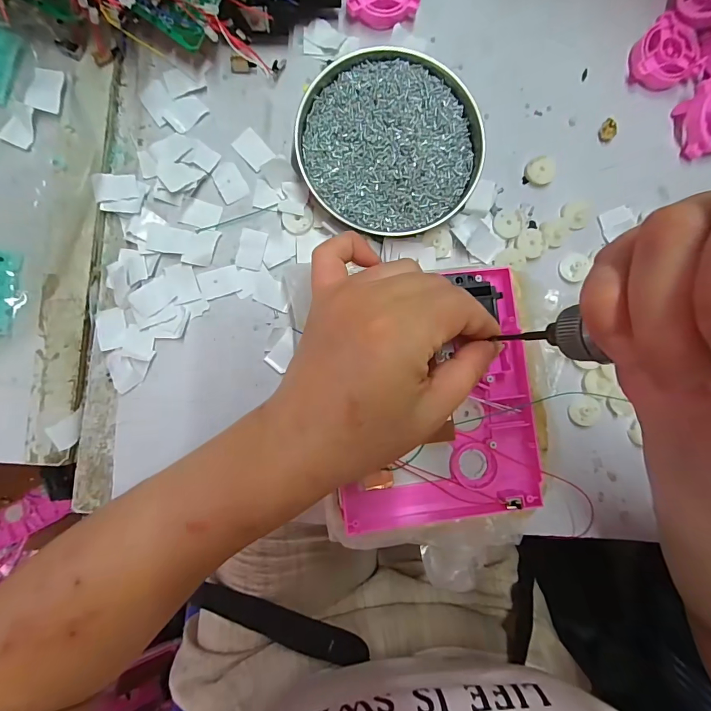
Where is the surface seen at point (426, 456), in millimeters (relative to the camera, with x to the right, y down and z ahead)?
(49, 68, 275)

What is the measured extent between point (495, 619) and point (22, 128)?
0.553 meters

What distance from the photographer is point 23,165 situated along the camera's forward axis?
0.886 ft

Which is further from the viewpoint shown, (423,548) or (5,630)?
(423,548)

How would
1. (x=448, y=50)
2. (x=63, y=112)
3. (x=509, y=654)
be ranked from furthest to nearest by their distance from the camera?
1. (x=509, y=654)
2. (x=448, y=50)
3. (x=63, y=112)

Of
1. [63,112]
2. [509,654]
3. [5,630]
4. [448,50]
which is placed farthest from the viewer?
[509,654]

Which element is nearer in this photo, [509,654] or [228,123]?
[228,123]

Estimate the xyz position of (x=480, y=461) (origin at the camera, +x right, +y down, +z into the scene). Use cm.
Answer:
(8.8, 7.2, 27.7)

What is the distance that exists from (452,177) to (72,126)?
278 millimetres

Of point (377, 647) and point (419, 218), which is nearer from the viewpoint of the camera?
point (419, 218)

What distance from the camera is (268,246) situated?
292 mm

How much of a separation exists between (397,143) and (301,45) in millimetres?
111

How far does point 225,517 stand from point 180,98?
11.63 inches

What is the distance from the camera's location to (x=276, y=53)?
287 mm

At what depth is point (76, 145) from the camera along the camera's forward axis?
0.902 feet

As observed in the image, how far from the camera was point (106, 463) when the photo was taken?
0.290m

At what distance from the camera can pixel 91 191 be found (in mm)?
275

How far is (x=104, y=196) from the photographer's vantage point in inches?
10.87

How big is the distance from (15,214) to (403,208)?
0.271m

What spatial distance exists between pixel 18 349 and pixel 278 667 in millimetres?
316

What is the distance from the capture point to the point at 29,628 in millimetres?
189

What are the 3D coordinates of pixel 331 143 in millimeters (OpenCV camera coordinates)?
(-18, -160, 285)

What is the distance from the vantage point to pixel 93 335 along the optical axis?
0.935 feet
